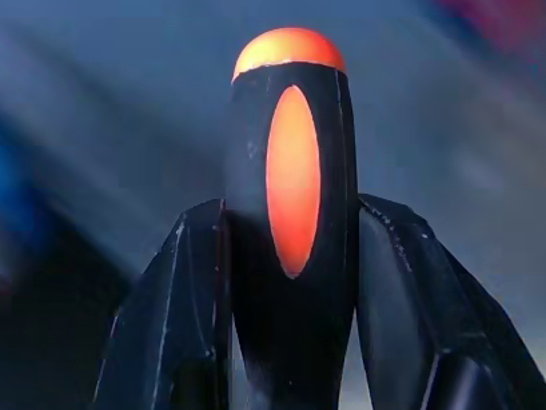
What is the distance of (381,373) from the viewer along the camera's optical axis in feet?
0.27

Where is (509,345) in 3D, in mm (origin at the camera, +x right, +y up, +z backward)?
(30, -18, -69)

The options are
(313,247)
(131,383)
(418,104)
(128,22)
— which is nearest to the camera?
(131,383)

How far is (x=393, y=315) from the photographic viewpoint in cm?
7.8

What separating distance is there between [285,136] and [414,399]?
4.5 centimetres

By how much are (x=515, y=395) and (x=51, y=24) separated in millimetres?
159

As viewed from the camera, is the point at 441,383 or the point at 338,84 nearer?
the point at 441,383

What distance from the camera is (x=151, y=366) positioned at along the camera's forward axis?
2.44 inches

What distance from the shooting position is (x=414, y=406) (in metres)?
0.07

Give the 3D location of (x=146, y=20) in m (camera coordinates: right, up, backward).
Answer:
(-0.040, 0.058, -0.160)

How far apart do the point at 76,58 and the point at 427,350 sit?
149 mm

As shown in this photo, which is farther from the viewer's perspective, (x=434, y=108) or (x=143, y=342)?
(x=434, y=108)

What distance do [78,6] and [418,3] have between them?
10.4 centimetres

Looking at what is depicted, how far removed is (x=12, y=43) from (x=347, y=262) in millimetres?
137

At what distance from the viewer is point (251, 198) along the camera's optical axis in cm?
9.2

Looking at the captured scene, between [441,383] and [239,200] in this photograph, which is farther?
[239,200]

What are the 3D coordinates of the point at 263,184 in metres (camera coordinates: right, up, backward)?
(-0.002, 0.004, -0.091)

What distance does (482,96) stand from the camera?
0.18 metres

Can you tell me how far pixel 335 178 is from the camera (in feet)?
0.30

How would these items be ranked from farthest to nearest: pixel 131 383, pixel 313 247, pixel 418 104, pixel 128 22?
pixel 418 104
pixel 128 22
pixel 313 247
pixel 131 383

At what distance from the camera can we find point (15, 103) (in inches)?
7.27

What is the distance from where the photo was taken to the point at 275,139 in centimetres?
9.1

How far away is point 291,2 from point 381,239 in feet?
0.32
